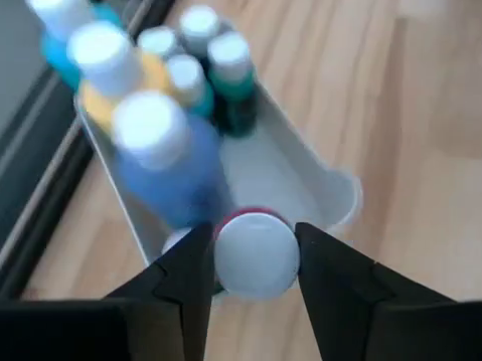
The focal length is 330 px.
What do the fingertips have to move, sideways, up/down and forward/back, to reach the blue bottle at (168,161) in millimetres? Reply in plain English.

About 34 mm left, 18 mm up and 33 mm forward.

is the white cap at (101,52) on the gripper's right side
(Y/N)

N

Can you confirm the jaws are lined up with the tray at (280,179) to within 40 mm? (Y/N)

N

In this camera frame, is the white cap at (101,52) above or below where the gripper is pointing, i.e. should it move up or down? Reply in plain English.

Shift up.

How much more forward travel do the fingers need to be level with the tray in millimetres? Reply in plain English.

174 mm more.

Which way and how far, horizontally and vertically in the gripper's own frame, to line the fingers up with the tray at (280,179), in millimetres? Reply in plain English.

In gripper coordinates, pointing the fingers straight at the tray at (280,179) calls for a shift of 37 mm right and 39 mm down.

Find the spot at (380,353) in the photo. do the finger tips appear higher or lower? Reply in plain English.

The finger tips are higher in the photo.

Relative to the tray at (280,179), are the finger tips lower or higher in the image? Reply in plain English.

In the image, the finger tips appear lower than the tray at (280,179).

